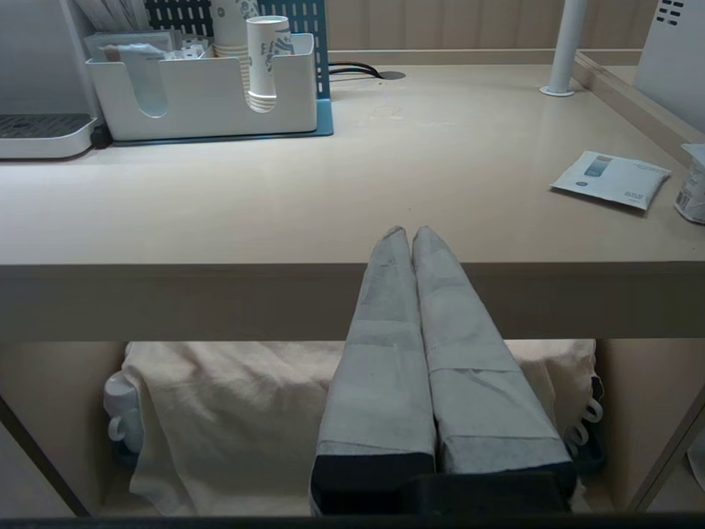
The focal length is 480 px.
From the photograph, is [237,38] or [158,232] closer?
[158,232]

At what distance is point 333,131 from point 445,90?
0.259 meters

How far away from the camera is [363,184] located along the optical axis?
53.1 cm

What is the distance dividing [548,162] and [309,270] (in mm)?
337

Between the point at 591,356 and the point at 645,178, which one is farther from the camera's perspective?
the point at 591,356

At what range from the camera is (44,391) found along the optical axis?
62.2cm

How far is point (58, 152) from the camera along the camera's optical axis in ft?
1.981

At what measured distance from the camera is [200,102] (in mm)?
622

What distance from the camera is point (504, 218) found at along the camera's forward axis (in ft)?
1.528

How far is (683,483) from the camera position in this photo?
2.420 ft

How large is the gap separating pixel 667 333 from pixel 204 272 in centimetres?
44.8

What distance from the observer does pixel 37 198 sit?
0.529 m

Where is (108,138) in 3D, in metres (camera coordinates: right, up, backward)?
(-0.324, 0.167, -0.648)

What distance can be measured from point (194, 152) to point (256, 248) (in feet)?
0.837

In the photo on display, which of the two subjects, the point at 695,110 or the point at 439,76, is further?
the point at 439,76

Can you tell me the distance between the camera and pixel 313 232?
452 mm

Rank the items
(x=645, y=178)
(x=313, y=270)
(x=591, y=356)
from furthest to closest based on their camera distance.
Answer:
(x=591, y=356) → (x=645, y=178) → (x=313, y=270)

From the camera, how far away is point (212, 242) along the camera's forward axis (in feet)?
1.451

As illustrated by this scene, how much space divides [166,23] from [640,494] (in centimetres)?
92.0

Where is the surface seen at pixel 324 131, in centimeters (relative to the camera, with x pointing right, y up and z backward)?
(-3.8, 18.3, -66.3)

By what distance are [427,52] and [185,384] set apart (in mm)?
750

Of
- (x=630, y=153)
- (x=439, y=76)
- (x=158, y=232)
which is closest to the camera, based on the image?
(x=158, y=232)

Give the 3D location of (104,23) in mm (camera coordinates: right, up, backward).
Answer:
(-311, 303, -614)
